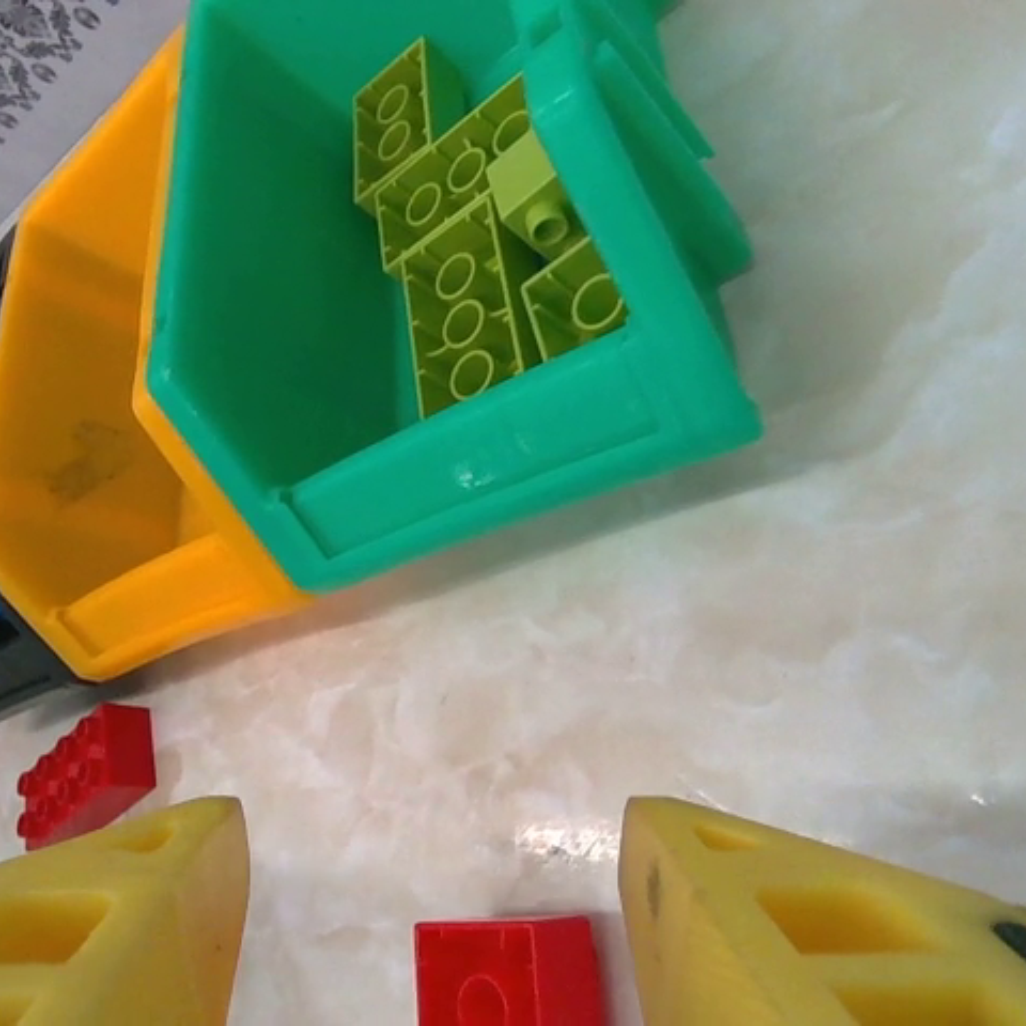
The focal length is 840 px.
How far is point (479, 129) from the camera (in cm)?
23.0
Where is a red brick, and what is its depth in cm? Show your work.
Position in the image: (505, 973)
Opposite edges: (417, 970), (599, 970)
Apparent size = 599 - 417 = 182 px
True size ≈ 3.7 cm
Distance = focal length × true size / apparent size = 840 × 3.7 / 182 = 17.1 cm
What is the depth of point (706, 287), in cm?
18.4
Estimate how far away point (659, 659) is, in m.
0.179
